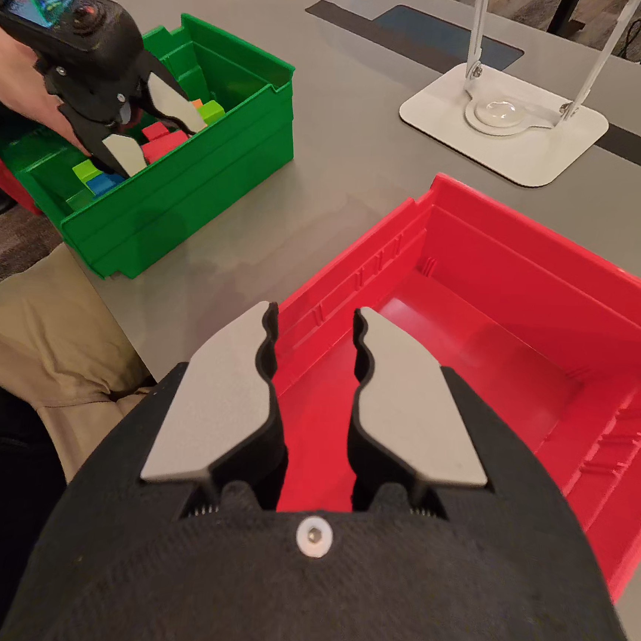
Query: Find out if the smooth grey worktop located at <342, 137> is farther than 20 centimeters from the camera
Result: Yes
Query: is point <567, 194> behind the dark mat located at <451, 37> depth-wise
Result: No
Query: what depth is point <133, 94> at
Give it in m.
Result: ~0.284 meters
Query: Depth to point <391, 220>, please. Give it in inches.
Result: ~9.1 inches
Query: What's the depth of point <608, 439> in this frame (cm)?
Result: ~19.3 centimeters
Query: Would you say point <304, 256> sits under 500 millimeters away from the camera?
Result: Yes
